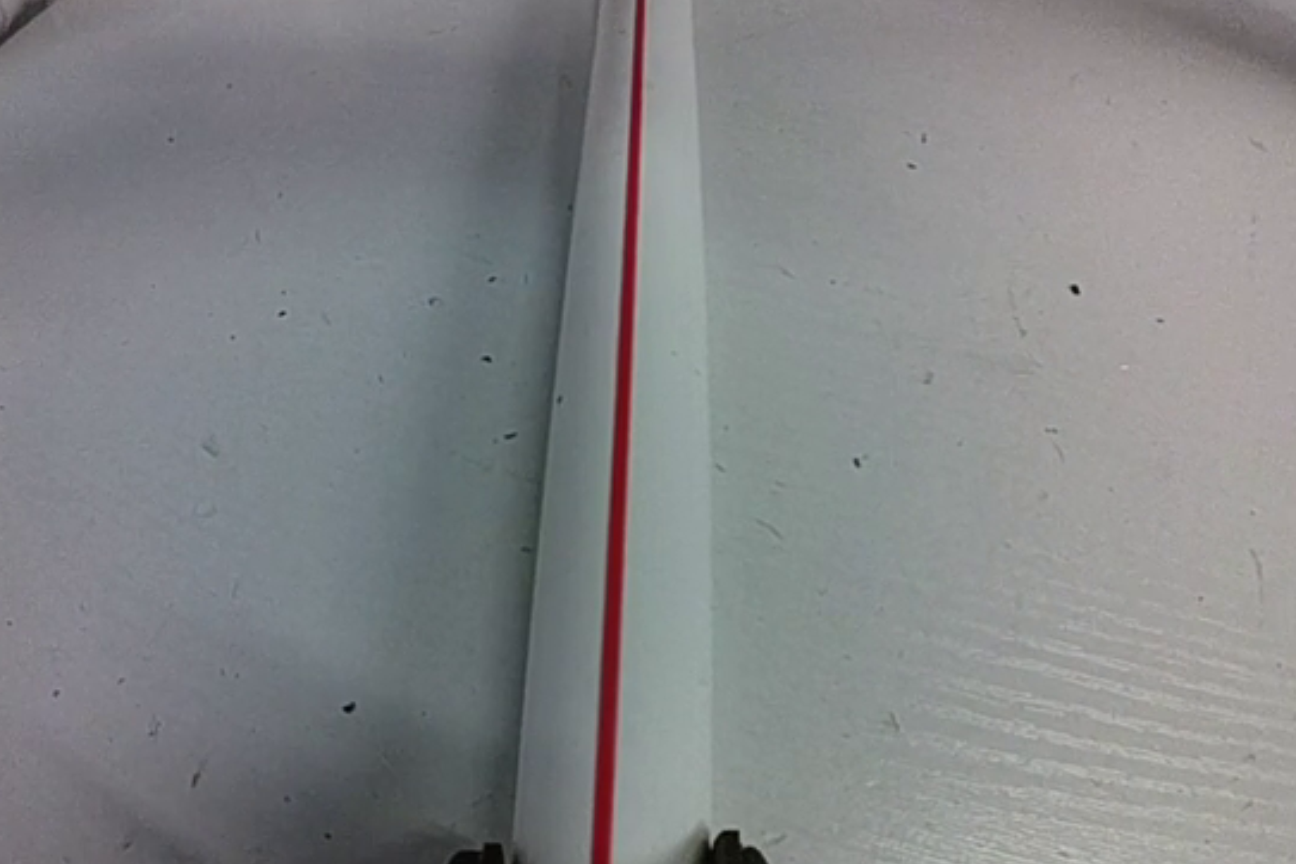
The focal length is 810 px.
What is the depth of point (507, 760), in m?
0.109
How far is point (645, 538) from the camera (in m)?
0.119
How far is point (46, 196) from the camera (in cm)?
20.3
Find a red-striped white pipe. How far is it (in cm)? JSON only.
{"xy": [614, 781], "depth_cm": 9.4}
